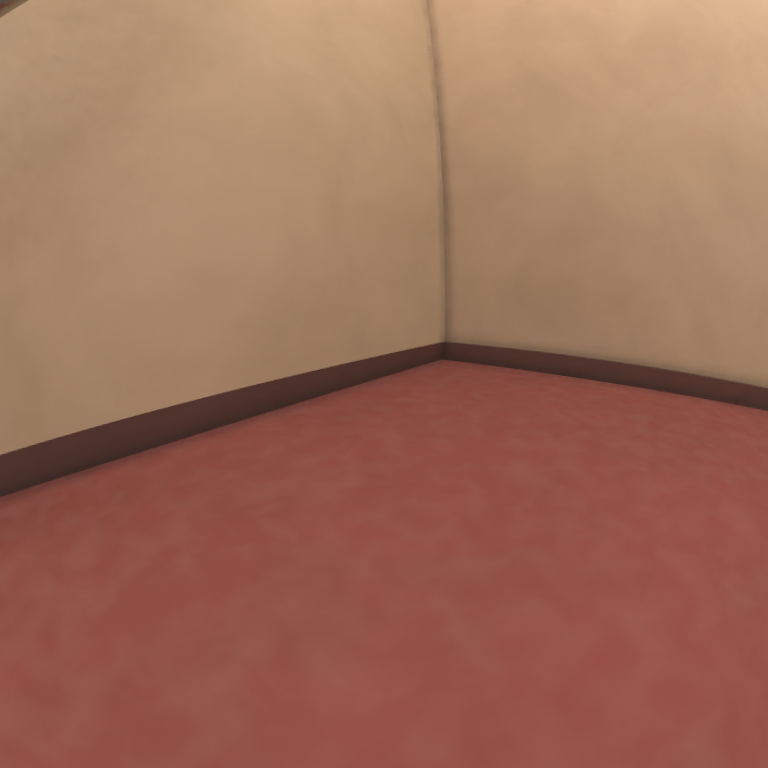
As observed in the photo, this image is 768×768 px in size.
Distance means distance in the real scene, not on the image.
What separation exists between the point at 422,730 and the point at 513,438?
42.5cm

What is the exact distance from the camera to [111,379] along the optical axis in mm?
375

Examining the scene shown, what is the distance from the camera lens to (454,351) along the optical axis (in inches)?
42.81

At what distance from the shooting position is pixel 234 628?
170 millimetres

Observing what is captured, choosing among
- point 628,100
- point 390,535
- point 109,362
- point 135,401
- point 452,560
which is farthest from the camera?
point 628,100

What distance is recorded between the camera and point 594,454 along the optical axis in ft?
1.326

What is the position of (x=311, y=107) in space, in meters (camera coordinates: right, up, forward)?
(-0.159, 0.608, 0.542)

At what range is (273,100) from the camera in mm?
470

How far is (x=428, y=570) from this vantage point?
236 millimetres

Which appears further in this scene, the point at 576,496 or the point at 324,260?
the point at 324,260

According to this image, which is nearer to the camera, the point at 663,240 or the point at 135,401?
the point at 135,401

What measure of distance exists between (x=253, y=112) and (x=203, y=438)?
2.000ft

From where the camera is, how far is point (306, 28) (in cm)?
45.0

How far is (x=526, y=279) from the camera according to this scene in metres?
0.899

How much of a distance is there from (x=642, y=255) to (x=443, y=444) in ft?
2.550

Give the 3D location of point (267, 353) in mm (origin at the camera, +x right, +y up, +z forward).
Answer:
(-219, 57, 597)

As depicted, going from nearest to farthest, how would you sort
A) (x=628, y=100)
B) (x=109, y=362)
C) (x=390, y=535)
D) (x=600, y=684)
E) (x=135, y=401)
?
1. (x=600, y=684)
2. (x=390, y=535)
3. (x=109, y=362)
4. (x=135, y=401)
5. (x=628, y=100)

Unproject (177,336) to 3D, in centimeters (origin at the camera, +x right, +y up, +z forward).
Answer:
(-32.7, 7.5, 45.3)

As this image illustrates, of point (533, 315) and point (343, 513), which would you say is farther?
point (533, 315)

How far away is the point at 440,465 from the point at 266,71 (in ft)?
2.634

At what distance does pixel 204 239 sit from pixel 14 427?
16.60 inches

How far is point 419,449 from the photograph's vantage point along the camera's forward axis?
45.7 centimetres

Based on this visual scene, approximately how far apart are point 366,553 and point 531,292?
0.890 meters
